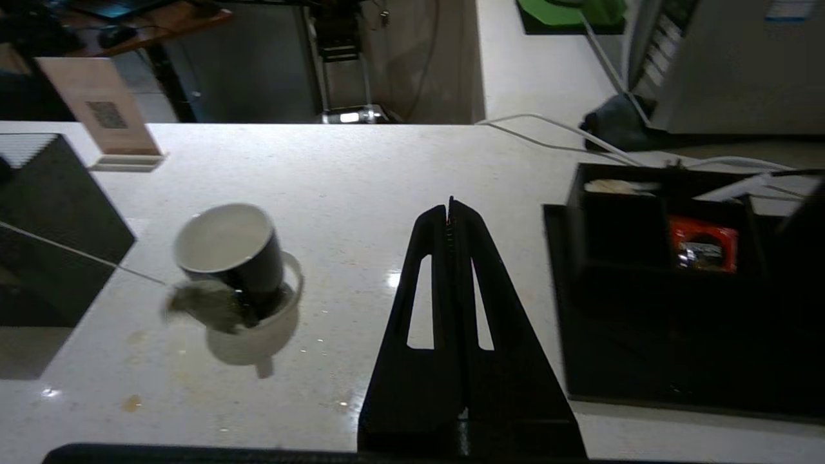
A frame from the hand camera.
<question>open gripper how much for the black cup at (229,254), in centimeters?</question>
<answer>10.0 centimeters</answer>
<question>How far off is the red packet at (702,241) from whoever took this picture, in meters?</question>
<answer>0.396 meters</answer>
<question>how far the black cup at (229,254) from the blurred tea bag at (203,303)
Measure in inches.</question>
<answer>2.2 inches</answer>
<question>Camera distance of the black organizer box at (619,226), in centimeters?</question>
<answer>41.1 centimeters</answer>
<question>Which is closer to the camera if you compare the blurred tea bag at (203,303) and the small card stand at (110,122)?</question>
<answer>The blurred tea bag</answer>
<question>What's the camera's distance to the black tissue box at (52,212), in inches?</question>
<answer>16.0 inches</answer>
